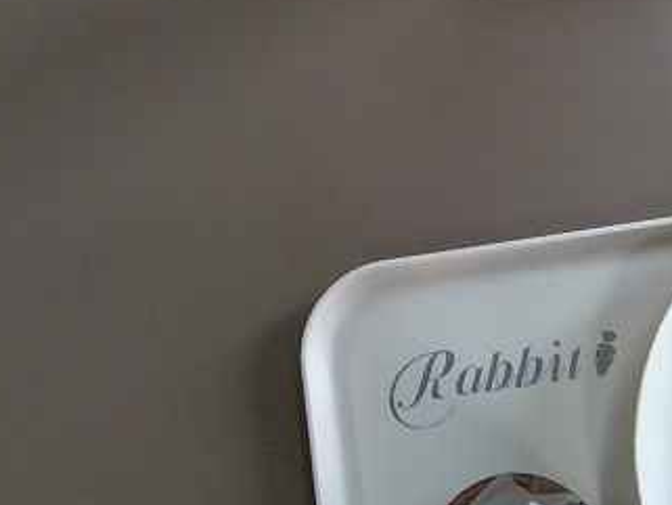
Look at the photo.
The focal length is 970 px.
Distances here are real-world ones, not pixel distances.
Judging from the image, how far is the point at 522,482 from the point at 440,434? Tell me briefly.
Close to 0.04 metres.
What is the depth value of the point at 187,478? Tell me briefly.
0.38 metres or so.
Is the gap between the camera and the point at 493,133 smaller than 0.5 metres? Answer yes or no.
yes
